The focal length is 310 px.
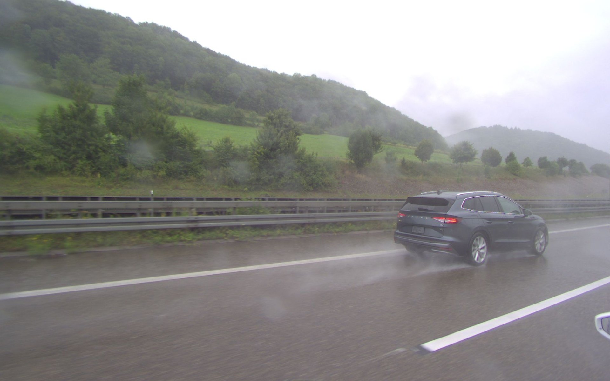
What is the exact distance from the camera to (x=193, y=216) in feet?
29.5

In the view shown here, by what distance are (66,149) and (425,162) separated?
5971 cm

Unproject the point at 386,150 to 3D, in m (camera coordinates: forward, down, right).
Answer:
(50.82, -6.58, 12.88)

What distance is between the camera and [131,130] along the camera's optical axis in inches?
1179

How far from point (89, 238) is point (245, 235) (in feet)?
13.1

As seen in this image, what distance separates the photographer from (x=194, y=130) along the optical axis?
33.5 m

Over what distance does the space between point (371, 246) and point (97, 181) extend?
2887 cm

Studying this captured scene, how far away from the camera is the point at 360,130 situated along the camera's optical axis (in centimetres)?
4685

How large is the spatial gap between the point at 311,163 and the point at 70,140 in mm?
24184

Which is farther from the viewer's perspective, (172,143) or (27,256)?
(172,143)

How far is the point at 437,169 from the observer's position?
209ft

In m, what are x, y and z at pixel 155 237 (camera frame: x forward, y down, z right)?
(8.50, 1.18, -4.12)

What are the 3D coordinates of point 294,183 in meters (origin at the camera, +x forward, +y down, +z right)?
(36.59, -1.05, -1.48)

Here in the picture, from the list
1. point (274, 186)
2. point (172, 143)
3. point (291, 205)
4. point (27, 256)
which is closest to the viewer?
point (27, 256)

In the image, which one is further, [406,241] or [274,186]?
[274,186]

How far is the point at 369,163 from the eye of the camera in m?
53.7

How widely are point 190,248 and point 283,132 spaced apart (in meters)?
32.0

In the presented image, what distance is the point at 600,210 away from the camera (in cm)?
2580

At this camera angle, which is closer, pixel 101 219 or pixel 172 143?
pixel 101 219

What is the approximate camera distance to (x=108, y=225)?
7933 millimetres

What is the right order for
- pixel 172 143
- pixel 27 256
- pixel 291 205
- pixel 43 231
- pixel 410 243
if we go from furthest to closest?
pixel 172 143 → pixel 291 205 → pixel 43 231 → pixel 27 256 → pixel 410 243

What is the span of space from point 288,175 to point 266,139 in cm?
478

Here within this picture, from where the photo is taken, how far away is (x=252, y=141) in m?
36.5
